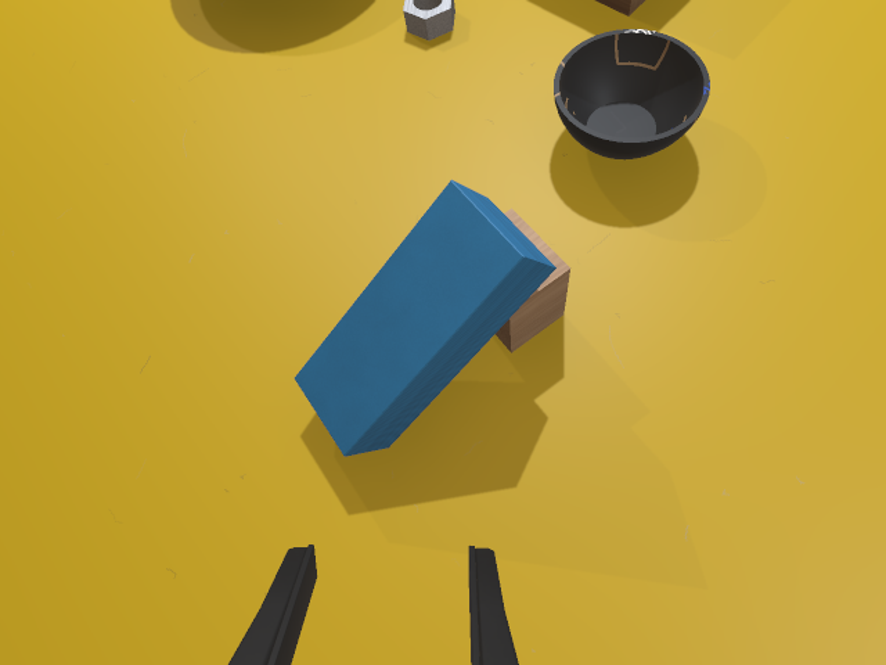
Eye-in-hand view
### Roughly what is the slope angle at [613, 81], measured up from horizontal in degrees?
53

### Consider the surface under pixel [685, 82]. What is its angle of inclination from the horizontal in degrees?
68

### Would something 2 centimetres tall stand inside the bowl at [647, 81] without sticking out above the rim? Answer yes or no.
yes

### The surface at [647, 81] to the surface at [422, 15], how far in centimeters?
15

